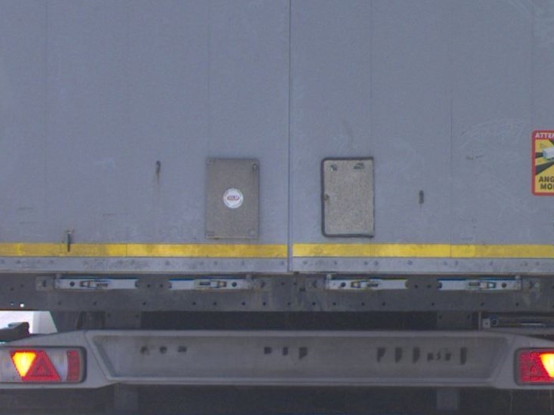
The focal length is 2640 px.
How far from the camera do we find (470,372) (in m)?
10.3

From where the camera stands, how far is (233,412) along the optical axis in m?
11.2

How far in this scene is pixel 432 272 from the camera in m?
10.3

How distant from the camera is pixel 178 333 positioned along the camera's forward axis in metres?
12.4

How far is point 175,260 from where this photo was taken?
1008 centimetres

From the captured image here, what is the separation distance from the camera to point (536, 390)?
10.2 meters

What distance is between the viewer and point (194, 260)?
33.1 ft

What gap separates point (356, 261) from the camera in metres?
10.1

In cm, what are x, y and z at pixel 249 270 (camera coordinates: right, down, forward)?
(-10, 24, 1009)

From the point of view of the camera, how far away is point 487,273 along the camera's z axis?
33.7 feet
